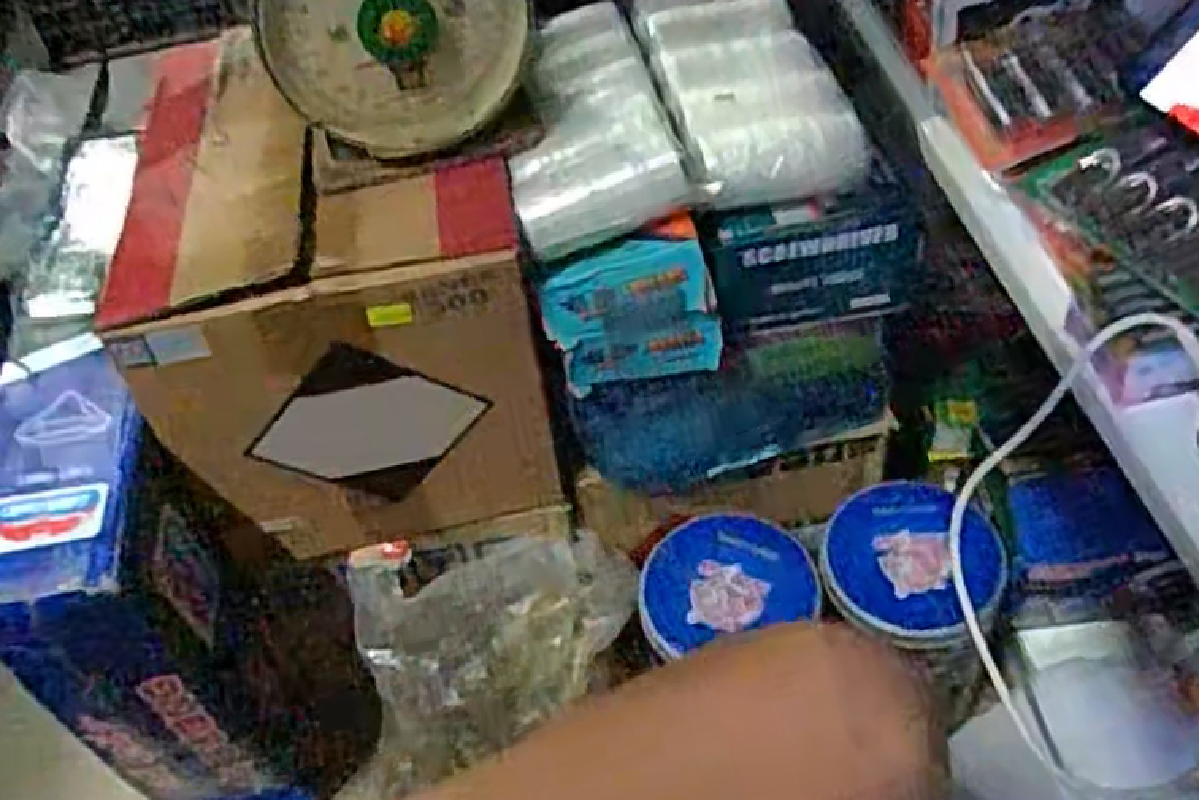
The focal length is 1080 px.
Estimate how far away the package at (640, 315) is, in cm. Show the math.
Opposite edges: (542, 328), (716, 296)
Physical span ≈ 9.8 cm
Apparent span = √((716 − 542)² + (328 − 296)²) = 177 px
Distance from the camera = focal length × physical span ÷ apparent span = 1080 × 9.8 ÷ 177 = 59.8 cm
